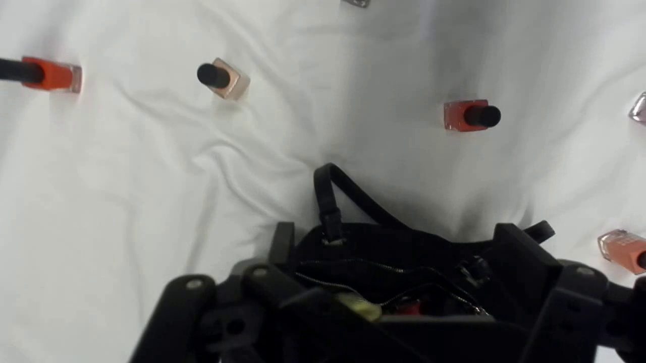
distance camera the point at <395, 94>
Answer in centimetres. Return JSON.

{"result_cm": 36.9}

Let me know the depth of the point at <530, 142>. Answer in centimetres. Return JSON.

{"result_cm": 37.5}

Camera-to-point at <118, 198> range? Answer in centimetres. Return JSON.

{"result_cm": 39.5}

